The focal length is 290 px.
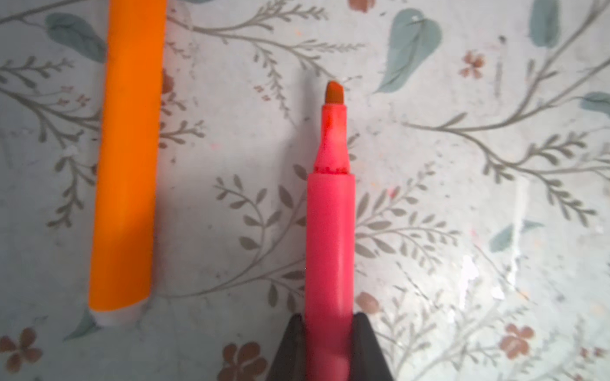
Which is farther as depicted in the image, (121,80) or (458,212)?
(458,212)

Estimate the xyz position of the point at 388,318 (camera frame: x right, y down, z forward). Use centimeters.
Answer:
(3.1, 4.4, 11.0)

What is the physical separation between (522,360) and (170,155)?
0.492ft

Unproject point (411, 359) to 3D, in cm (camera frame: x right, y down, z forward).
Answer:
(4.0, 5.8, 11.2)

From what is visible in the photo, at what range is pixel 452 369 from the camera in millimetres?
113

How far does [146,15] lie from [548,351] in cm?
18.2

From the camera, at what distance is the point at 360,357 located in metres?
0.076

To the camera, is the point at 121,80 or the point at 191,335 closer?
the point at 121,80

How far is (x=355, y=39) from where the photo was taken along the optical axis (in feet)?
0.332

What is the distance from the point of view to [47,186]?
0.100m

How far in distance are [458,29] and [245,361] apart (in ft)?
0.450

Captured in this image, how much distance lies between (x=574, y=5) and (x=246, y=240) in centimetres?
15.5

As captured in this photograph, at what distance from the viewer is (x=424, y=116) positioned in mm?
105

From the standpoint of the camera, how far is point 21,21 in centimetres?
9.5

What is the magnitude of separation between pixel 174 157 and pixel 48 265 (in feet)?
0.162

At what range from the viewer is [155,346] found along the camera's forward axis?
106 mm

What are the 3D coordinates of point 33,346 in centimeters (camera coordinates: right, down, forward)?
(-8.5, 4.5, 10.4)

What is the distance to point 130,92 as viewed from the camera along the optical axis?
0.086 metres

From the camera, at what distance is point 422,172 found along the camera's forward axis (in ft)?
0.349

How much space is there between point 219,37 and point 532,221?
0.134 meters
